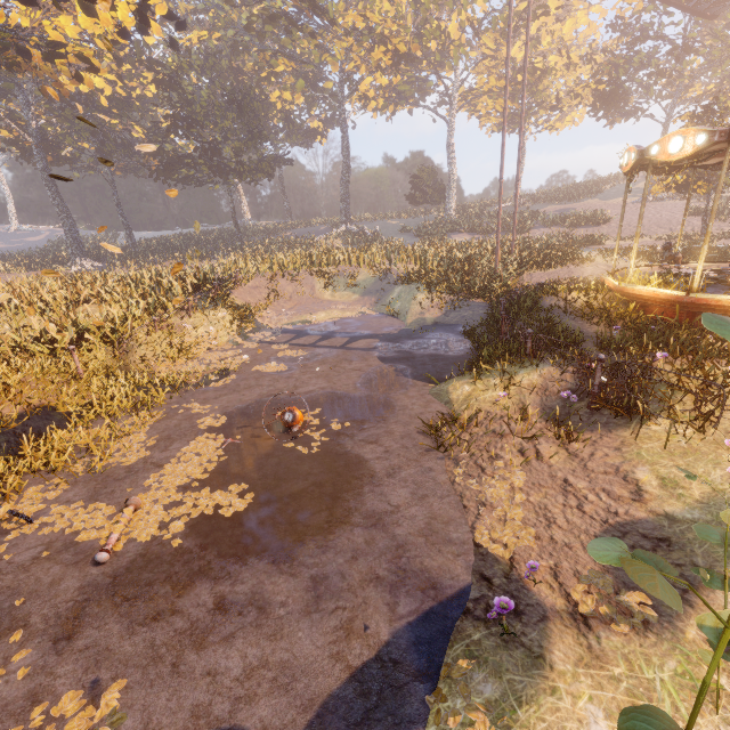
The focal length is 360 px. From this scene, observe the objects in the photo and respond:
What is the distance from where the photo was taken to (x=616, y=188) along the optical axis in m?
43.4

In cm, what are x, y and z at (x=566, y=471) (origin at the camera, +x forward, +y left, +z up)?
(562, -310, -164)

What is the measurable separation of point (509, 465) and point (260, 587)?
4024mm

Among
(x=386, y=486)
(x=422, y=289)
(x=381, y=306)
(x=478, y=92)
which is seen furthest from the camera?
(x=478, y=92)

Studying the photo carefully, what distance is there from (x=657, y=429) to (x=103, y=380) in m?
13.7

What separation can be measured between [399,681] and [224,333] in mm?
13495

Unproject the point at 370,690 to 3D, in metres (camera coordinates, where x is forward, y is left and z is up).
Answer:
(3.30, -0.05, -2.95)

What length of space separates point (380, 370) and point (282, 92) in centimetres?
4899

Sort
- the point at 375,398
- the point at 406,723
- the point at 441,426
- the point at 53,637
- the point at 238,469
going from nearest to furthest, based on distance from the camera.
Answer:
1. the point at 406,723
2. the point at 53,637
3. the point at 238,469
4. the point at 441,426
5. the point at 375,398

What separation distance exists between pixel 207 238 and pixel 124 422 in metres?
46.2

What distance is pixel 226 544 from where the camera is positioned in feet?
16.4

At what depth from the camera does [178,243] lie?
45594 mm

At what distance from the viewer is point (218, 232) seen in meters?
53.8

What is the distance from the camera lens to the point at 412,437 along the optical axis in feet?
23.6

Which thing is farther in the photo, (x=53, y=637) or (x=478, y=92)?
(x=478, y=92)

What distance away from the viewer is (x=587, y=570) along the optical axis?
406cm

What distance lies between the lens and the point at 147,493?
6090 millimetres

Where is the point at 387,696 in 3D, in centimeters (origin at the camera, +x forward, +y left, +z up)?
(326, -20, -296)

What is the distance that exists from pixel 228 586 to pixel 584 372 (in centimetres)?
710

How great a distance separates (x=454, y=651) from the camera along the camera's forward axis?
3529 mm

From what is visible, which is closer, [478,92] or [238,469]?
[238,469]

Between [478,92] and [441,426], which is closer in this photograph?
[441,426]

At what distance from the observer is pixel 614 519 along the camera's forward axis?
4.70 m
